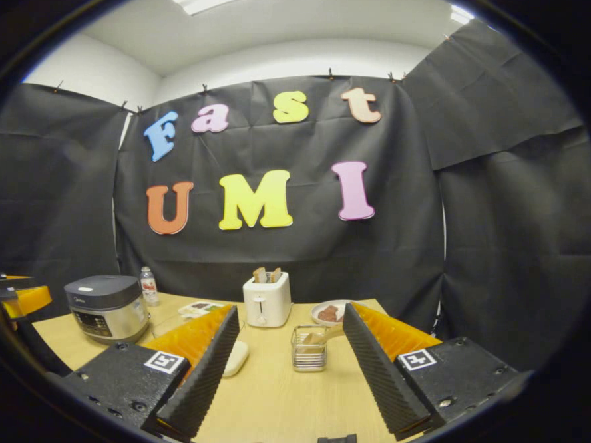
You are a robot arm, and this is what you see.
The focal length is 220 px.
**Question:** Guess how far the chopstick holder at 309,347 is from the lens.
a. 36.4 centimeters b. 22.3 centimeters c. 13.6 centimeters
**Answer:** a.

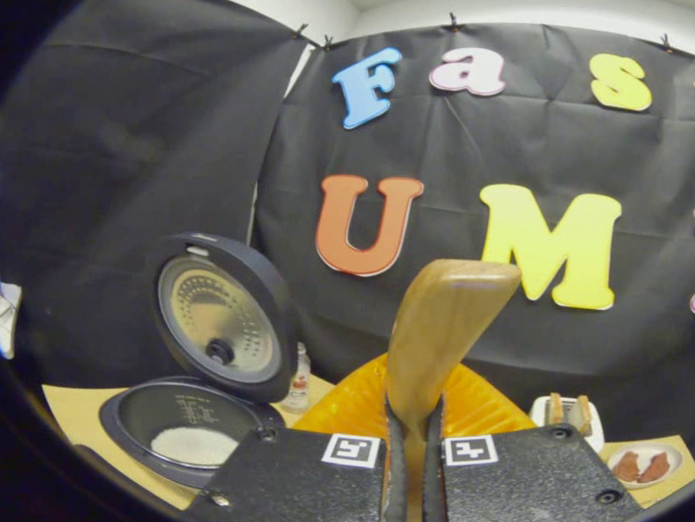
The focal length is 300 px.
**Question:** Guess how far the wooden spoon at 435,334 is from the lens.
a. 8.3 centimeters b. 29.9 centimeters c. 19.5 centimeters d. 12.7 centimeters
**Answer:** a.

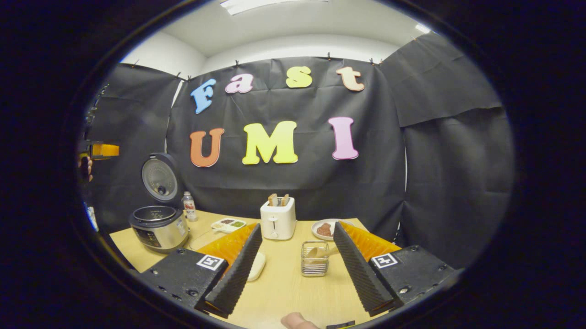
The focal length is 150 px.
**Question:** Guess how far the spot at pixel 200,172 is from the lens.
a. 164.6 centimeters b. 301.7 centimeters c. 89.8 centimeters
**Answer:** c.

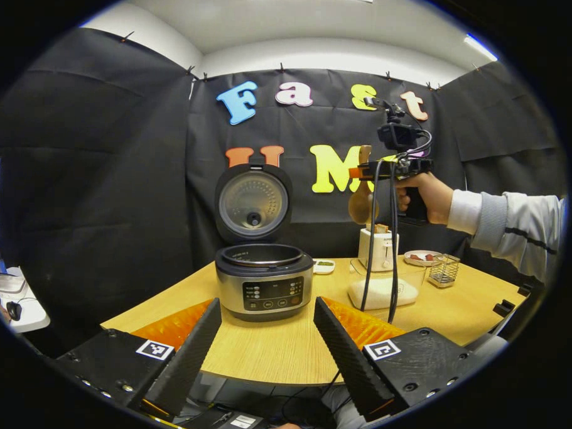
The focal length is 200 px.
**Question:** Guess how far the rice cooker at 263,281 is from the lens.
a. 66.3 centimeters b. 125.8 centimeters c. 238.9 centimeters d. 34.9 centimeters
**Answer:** d.

